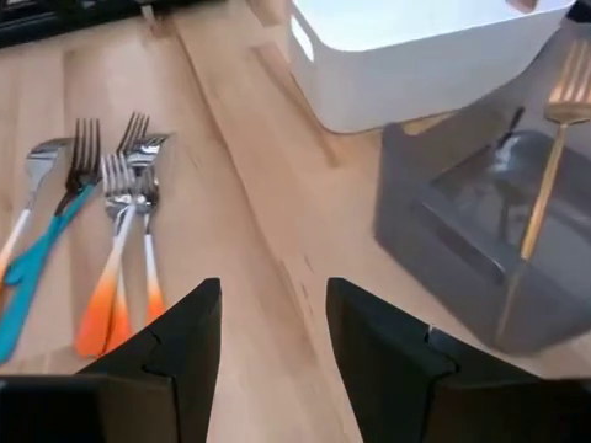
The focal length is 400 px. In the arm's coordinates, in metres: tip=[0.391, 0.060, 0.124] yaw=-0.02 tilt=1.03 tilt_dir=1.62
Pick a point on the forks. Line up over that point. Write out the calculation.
Forks: at (120, 236)
Where the gripper would land: (286, 415)
Offset right in the picture ≈ -0.115 m
Offset up in the picture ≈ 0.122 m
Picture right, in the arm's axes = (cos(yaw), sin(yaw)) = (cos(-0.02), sin(-0.02)) = (1.000, -0.020)
Picture up, in the arm's axes = (-sin(yaw), cos(yaw)) = (0.020, 1.000)
Move = offset right · picture right + offset up · picture up = -0.115 · (1.000, -0.020) + 0.122 · (0.020, 1.000) = (-0.113, 0.124) m
Goal = tip + move = (0.391, 0.060) + (-0.113, 0.124) = (0.278, 0.184) m
Length of the move = √((-0.113)² + 0.124²) = 0.168 m
Lined up to begin with (within 0.02 m)? 0.168 ≥ 0.02, so no
